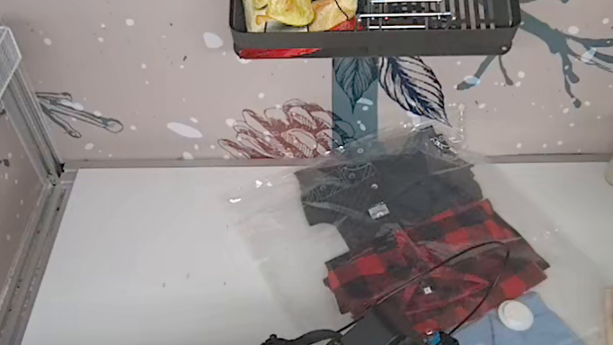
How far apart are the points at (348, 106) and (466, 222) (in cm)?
31.0
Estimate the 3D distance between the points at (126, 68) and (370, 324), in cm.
74.4
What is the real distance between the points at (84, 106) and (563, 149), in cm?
91.3
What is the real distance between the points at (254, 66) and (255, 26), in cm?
24.2
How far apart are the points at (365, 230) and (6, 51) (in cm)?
60.5
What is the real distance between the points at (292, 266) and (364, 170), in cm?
22.1
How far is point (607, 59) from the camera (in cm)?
115.6
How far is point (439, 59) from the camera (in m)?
1.138
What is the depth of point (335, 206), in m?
1.134
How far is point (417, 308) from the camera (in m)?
0.977
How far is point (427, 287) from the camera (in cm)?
102.6
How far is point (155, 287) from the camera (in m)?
1.072
